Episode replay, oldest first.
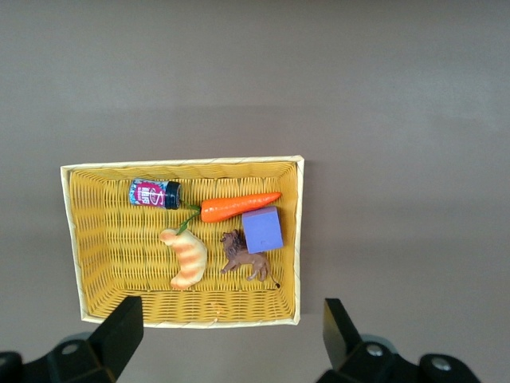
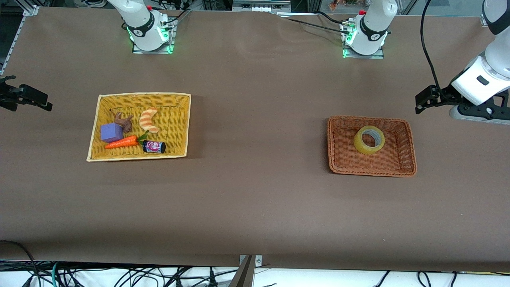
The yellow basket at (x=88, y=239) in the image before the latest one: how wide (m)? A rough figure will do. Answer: Around 0.38 m.
